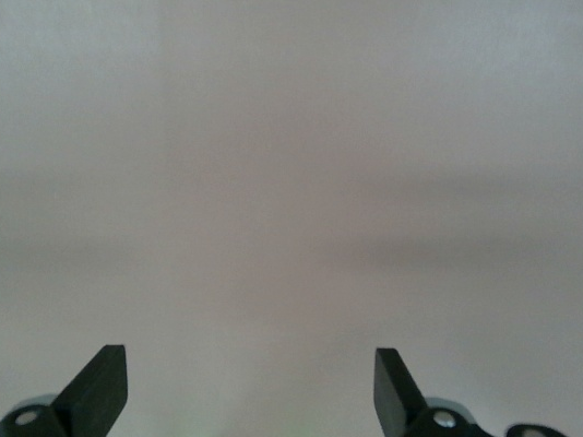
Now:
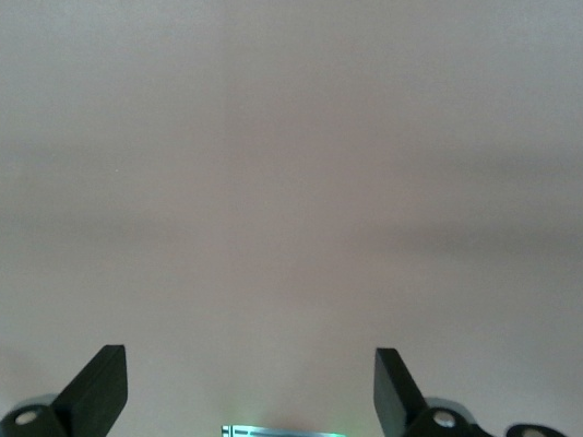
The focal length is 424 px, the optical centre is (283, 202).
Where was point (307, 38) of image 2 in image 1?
[242, 67]
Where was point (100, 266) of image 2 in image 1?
[39, 294]
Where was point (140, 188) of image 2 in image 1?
[80, 213]
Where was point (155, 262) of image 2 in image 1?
[97, 288]
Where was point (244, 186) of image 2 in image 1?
[185, 208]
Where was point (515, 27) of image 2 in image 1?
[431, 58]
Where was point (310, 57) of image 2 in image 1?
[246, 84]
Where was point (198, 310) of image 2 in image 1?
[142, 335]
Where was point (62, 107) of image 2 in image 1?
out of view
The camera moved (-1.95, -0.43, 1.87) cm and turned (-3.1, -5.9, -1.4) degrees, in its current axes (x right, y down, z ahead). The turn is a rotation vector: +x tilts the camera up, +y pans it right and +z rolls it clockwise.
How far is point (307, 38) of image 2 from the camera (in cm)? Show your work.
In image 1: (242, 67)
Lens distortion: small
Corrected for the turn = (242, 67) rotated by (3.1, 5.9, 1.4) degrees = (289, 41)
Disparity in x = 289 − 307 = -18 px
Pixels from centre = 289 − 283 = 6 px
Depth = (focal length × move right − pixels from centre × move ahead) ÷ disparity = (424 × (-1.95) − 6 × 1.87) ÷ (-18) = (-826.8 − 11.22) ÷ (-18) = -838.02 ÷ (-18) = 46.6 cm
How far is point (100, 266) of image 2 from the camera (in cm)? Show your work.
In image 1: (39, 294)
Lens distortion: small
Corrected for the turn = (39, 294) rotated by (3.1, 5.9, 1.4) degrees = (94, 261)
Disparity in x = 94 − 100 = -6 px, too small to triangulate
Estimated depth ≈ 58.6 cm
